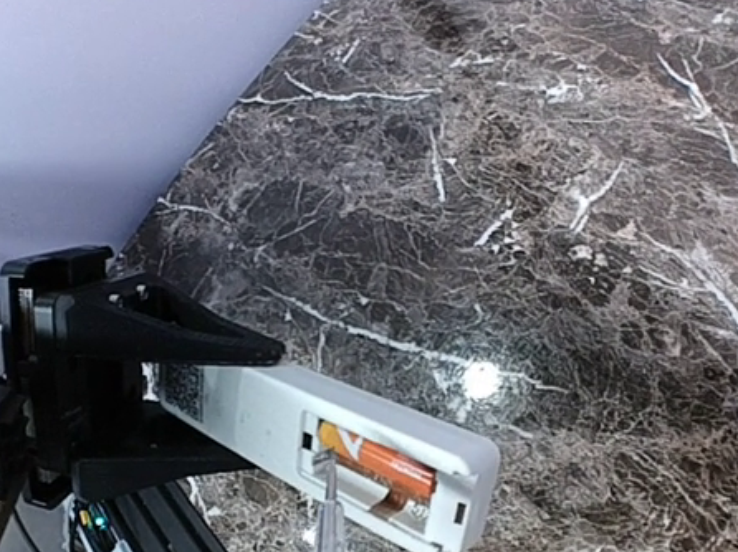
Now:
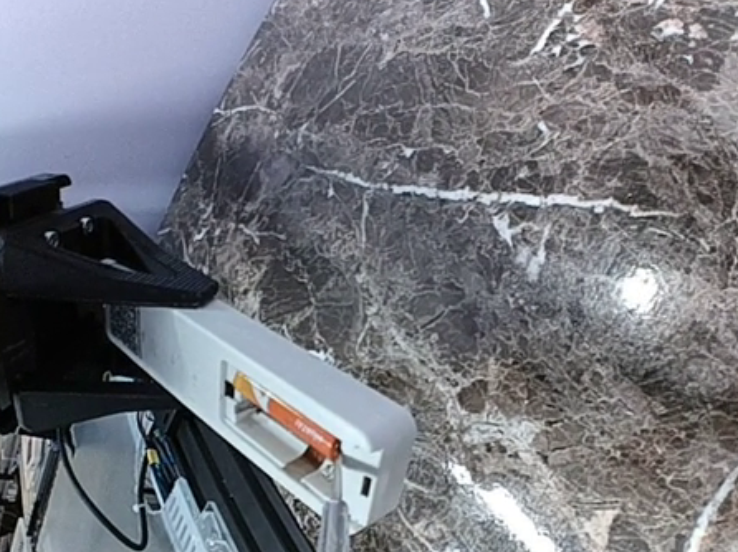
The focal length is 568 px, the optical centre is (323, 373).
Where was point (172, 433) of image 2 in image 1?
[111, 499]
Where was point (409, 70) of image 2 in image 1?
[368, 227]
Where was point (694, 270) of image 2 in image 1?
[574, 429]
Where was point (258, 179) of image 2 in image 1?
[210, 284]
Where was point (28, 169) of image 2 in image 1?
out of view
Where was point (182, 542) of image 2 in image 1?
out of view
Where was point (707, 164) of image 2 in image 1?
[592, 359]
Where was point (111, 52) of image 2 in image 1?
[77, 125]
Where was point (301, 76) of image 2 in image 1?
[259, 198]
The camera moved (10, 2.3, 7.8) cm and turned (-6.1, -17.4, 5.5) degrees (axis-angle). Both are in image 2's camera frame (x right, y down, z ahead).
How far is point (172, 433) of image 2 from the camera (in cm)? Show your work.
In image 1: (111, 499)
Lens distortion: too large to triangulate
Estimated depth ≈ 48.2 cm
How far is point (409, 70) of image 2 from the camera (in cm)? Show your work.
In image 1: (368, 227)
Lens distortion: too large to triangulate
Estimated depth ≈ 33.6 cm
